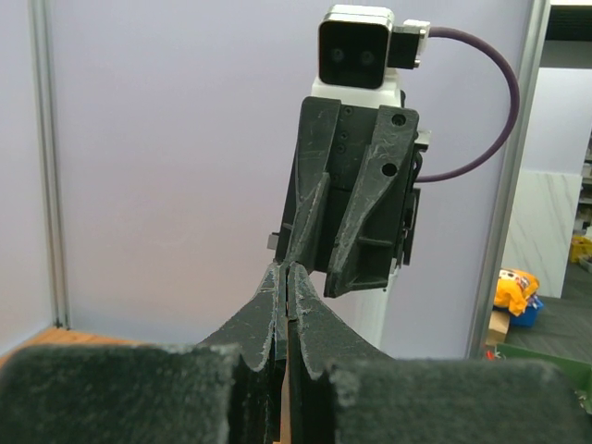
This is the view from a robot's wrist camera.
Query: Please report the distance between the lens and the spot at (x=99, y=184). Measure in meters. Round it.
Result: Approximately 0.95 m
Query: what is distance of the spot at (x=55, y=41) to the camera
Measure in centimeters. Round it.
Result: Approximately 89 cm
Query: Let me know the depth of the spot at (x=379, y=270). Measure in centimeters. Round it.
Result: Approximately 22 cm
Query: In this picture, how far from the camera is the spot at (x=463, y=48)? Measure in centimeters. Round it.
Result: Approximately 75 cm
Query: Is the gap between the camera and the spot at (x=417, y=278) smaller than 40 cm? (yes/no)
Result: No
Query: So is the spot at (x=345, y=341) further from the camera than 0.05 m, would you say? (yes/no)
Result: Yes
